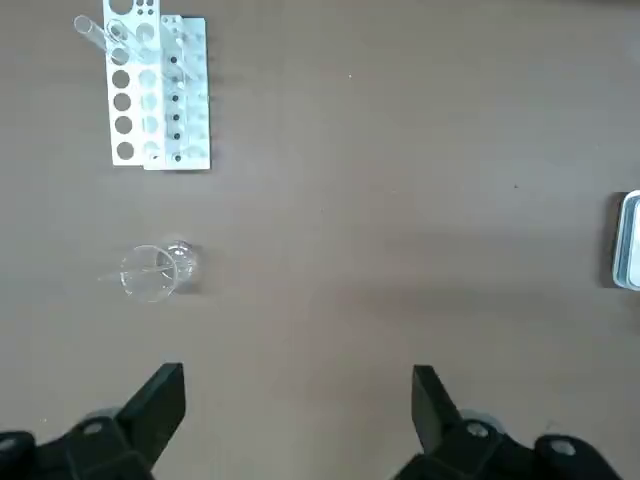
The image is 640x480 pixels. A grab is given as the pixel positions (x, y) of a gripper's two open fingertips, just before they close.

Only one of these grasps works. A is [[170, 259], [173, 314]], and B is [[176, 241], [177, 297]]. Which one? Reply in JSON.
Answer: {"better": "B", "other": "finger_hits_object"}

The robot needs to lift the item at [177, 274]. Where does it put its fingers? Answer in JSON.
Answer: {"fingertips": [[171, 269], [193, 267]]}

